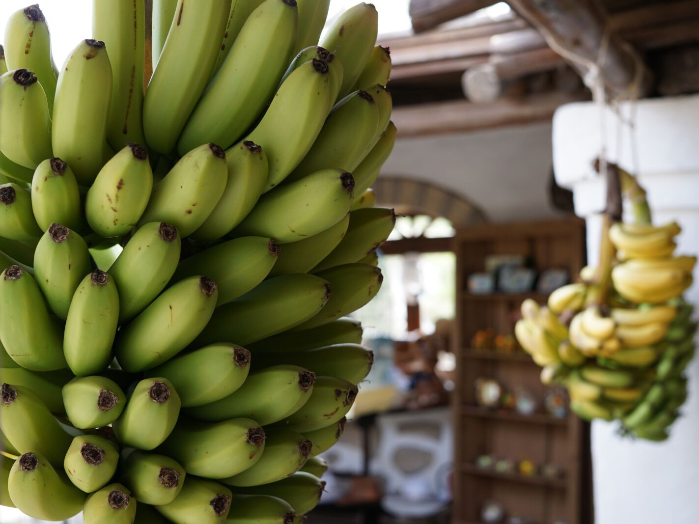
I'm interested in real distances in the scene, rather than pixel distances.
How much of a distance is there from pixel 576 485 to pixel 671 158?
190 centimetres

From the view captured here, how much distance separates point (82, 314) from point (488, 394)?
11.3 feet

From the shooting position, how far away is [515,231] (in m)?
3.59

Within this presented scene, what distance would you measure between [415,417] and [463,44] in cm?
231

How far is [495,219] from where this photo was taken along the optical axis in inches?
150

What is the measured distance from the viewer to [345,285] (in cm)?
59

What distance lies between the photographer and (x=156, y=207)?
48 centimetres

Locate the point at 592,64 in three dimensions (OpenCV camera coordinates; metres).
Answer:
(0.55, -0.45, 1.59)

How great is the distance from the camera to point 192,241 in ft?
1.71

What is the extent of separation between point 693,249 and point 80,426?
1984 mm

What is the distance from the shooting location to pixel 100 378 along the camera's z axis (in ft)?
1.45

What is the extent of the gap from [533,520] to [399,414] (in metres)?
0.88

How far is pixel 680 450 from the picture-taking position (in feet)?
6.63

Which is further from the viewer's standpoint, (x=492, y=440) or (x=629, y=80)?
(x=492, y=440)

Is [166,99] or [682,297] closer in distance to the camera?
[166,99]

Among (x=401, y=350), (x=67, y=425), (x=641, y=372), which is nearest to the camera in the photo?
(x=67, y=425)

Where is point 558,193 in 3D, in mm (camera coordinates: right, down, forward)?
(1076, -354, 3594)

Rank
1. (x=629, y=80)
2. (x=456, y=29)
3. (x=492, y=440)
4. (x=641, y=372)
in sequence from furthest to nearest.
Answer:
(x=492, y=440) → (x=456, y=29) → (x=629, y=80) → (x=641, y=372)

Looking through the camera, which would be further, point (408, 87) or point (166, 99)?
point (408, 87)

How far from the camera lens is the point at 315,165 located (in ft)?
1.79

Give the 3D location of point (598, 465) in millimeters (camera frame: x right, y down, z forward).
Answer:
(745, 609, 2092)

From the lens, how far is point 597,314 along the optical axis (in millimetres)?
1497

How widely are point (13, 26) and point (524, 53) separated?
1784 mm
